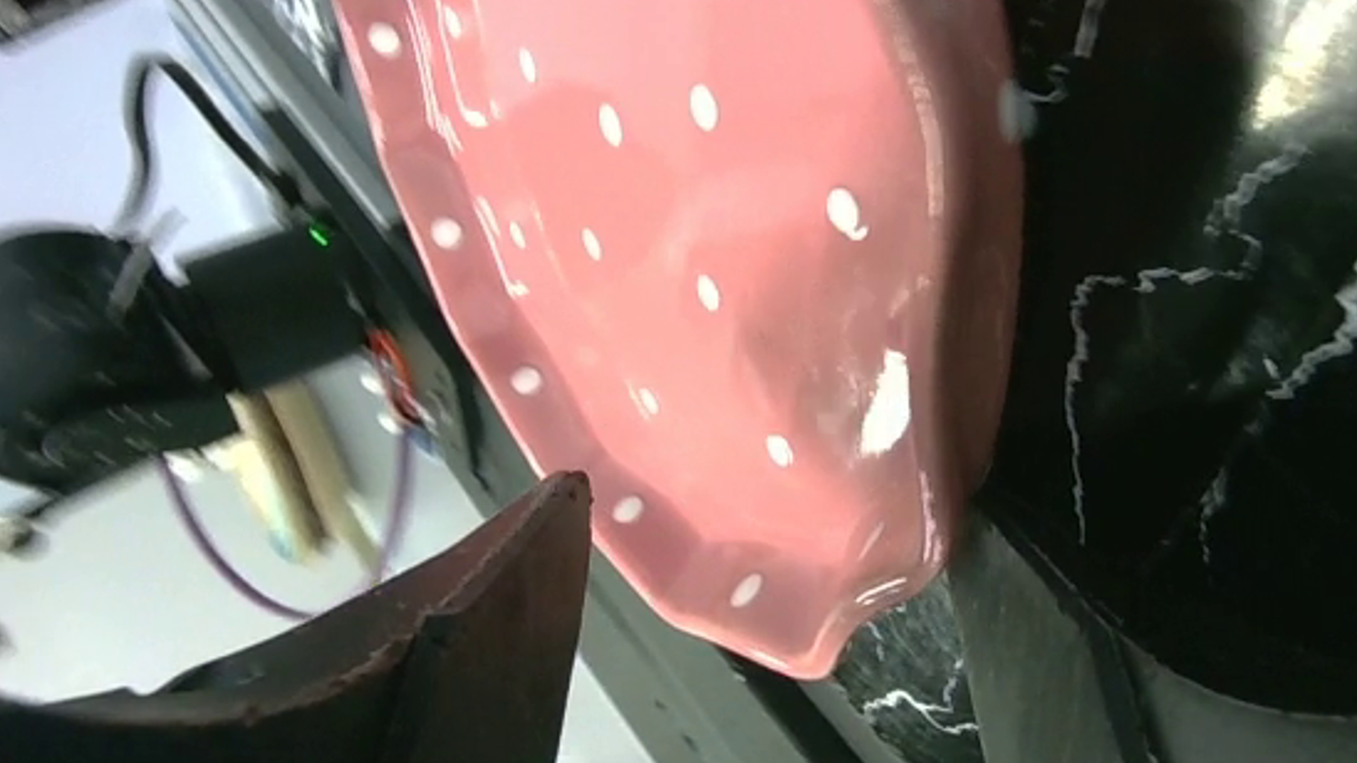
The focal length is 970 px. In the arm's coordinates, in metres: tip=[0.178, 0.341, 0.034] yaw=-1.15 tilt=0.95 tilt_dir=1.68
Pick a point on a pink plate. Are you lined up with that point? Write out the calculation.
Pink plate: at (672, 13)
Spot straight below the gripper: (832, 461)
Error right in the image ≈ -0.035 m
Error up in the image ≈ 0.063 m
Image right, in the arm's axes = (cos(yaw), sin(yaw)) = (cos(-1.15), sin(-1.15)) = (0.408, -0.913)
Image up, in the arm's axes = (-sin(yaw), cos(yaw)) = (0.913, 0.408)
Move = error right × image right + error up × image up = -0.035 × (0.408, -0.913) + 0.063 × (0.913, 0.408) = (0.043, 0.058) m
Goal = tip + move = (0.178, 0.341) + (0.043, 0.058) = (0.221, 0.399) m
Length of the move = √(0.043² + 0.058²) = 0.072 m
Lined up (within 0.02 m)? 0.072 ≥ 0.02, so no
